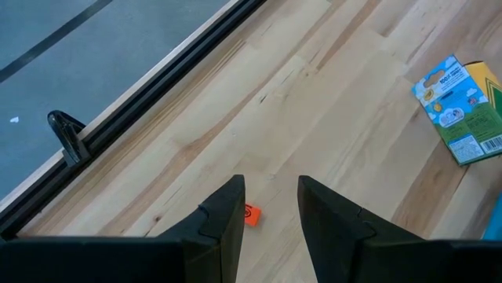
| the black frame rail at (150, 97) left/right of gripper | Left |
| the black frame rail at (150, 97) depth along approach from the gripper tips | 25 centimeters |
